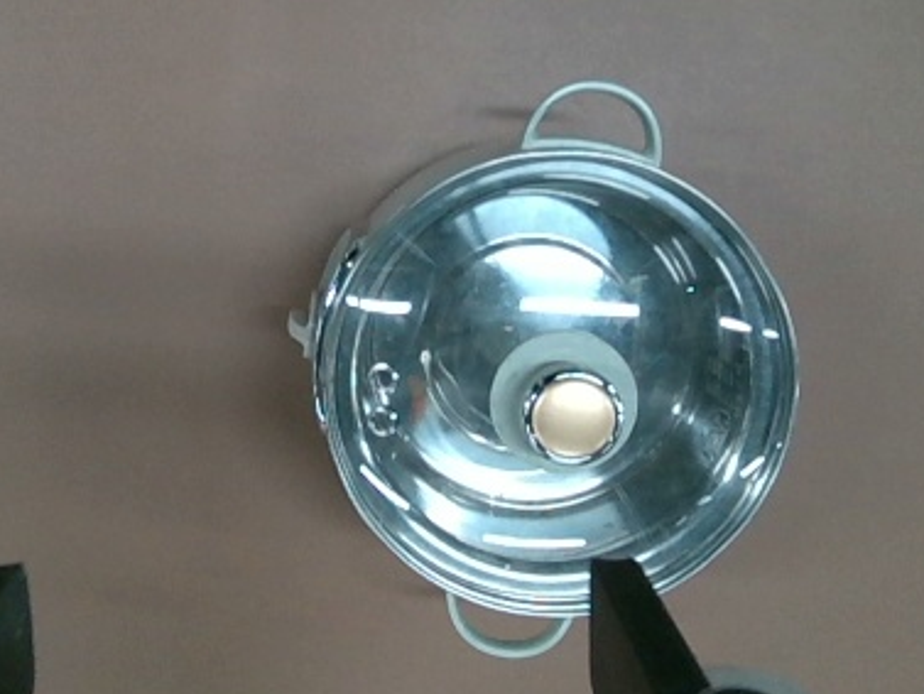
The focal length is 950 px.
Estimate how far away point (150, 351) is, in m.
0.622
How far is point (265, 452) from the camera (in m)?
0.624
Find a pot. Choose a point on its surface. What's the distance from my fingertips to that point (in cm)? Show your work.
Where the fingertips would meet: pixel (311, 577), depth ≈ 16.4 cm
Pot: pixel (550, 344), depth ≈ 44.9 cm
Forward = object depth - fingertip depth = 44.9 - 16.4 = 28.5 cm
Right of the fingertips ≈ 9.4 cm
Down from the fingertips ≈ -0.7 cm
Total distance = √(forward² + right² + down²) = √(28.5² + 9.4² + (-0.7)²) = 30.0 cm
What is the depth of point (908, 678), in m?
0.621
